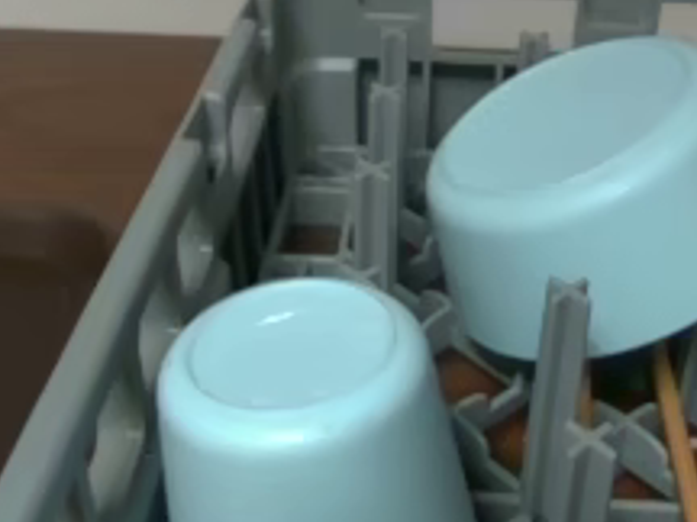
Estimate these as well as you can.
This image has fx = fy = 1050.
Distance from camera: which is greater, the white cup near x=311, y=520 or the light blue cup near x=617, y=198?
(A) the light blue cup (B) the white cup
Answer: (A) the light blue cup
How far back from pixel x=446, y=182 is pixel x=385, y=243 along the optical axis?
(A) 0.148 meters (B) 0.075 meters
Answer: (B) 0.075 meters
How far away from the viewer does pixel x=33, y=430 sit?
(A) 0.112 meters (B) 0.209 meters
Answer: (B) 0.209 meters
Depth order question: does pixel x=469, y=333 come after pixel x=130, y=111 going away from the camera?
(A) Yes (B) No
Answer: (B) No
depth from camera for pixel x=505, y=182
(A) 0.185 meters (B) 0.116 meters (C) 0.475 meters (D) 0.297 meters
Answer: (D) 0.297 meters
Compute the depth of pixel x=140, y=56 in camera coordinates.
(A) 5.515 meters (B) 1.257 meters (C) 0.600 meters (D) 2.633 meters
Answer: (C) 0.600 meters
